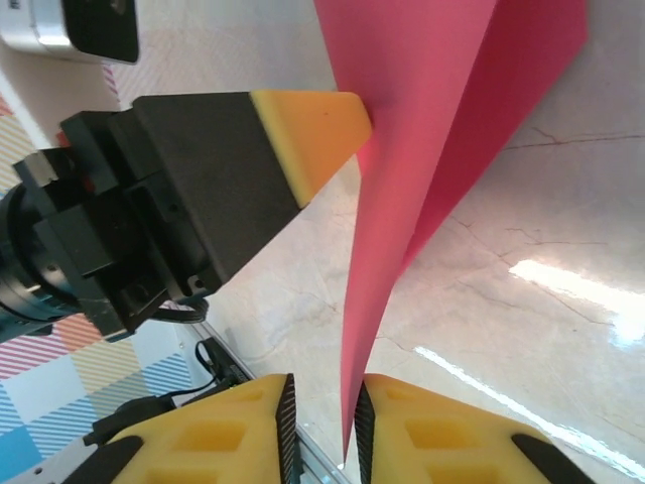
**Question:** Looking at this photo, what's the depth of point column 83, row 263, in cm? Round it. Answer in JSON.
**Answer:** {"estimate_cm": 11}

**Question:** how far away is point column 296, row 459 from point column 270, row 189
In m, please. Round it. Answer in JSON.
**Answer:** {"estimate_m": 0.33}

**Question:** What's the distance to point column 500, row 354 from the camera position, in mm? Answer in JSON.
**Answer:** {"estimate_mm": 141}

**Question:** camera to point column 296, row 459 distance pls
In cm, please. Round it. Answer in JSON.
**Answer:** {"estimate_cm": 36}

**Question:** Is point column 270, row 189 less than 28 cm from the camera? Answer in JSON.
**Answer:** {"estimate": true}

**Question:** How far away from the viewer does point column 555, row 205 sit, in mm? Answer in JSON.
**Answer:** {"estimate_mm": 109}

